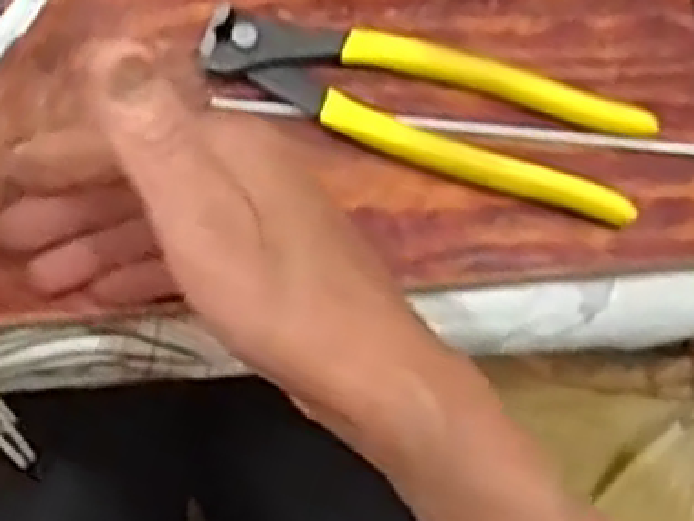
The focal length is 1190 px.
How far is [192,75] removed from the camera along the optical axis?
44.6 centimetres

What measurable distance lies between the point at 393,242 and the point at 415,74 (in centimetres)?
6.8

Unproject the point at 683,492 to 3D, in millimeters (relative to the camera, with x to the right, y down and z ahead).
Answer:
(152, 104, 553)

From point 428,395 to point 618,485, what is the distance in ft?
0.934

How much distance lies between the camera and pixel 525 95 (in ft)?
1.466

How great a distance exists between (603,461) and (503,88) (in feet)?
0.773

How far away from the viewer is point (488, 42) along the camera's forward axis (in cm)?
46.3

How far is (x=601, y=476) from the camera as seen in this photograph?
1.942 feet

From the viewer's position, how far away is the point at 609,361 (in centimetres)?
58.9

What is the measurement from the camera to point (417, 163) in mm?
437

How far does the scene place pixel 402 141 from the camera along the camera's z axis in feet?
1.432

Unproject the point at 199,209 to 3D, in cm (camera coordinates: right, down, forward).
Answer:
(-4.1, -1.4, 32.9)

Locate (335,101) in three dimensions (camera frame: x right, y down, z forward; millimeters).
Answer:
(-4, -59, 437)

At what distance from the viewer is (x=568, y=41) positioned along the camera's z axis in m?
0.461

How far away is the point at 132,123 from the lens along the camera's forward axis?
0.330m

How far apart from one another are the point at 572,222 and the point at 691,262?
0.147 ft
